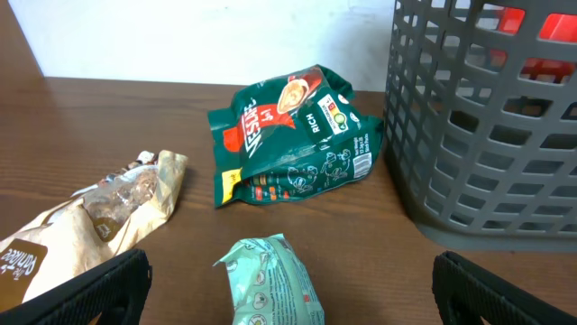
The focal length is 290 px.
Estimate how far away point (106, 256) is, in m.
0.257
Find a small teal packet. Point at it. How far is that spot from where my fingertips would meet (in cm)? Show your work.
Where the fingertips would meet: at (287, 266), depth ≈ 9.5 cm
Small teal packet: at (275, 299), depth ≈ 20.1 cm
Forward = object depth − fingertip depth = 20.1 − 9.5 = 10.6 cm
Right of the fingertips ≈ -0.9 cm
Down from the fingertips ≈ 6.0 cm
Total distance = √(forward² + right² + down²) = √(10.6² + (-0.9)² + 6.0²) = 12.2 cm
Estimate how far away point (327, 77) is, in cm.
37.4
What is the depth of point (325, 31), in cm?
54.3
